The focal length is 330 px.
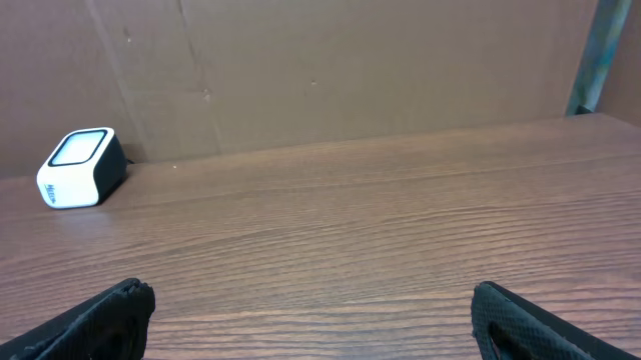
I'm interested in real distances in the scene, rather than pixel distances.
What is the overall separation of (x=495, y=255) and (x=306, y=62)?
41.1cm

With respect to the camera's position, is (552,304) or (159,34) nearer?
(552,304)

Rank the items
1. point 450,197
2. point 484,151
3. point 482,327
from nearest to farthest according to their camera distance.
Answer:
point 482,327 < point 450,197 < point 484,151

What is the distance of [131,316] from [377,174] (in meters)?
0.438

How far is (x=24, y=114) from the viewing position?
0.589 m

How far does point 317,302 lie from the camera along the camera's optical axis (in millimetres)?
300

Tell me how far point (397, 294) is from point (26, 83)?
0.694 m

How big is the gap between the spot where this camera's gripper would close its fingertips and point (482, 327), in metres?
0.047

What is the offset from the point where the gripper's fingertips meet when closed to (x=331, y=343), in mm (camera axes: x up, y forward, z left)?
(-100, 168, -11)

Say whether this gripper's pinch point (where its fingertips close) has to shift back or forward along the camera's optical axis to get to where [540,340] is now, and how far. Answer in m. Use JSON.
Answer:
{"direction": "back", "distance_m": 0.027}

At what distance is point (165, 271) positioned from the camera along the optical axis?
358 millimetres

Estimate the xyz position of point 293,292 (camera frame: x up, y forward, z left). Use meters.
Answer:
(-0.110, 0.313, 0.023)

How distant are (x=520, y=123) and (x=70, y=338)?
70.6 cm

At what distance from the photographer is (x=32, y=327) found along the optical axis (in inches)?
12.19

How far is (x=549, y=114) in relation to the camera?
0.617m

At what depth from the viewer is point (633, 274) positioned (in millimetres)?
288

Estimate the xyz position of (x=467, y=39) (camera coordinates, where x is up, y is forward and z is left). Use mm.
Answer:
(237, 547, -254)

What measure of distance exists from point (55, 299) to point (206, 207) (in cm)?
19.3

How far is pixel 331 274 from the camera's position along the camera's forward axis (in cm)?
32.9

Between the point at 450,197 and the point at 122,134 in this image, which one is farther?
the point at 122,134

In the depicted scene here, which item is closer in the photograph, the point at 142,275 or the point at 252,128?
the point at 142,275

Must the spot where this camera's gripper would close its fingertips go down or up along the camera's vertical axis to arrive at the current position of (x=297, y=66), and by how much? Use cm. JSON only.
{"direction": "up", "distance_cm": 22.9}

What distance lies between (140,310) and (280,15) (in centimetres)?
52.7

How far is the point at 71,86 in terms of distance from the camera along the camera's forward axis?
565 millimetres

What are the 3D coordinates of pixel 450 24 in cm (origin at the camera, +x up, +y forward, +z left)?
(25.6, 53.5, -22.0)

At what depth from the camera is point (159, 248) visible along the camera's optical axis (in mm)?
395

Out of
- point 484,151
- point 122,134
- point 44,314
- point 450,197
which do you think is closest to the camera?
point 44,314
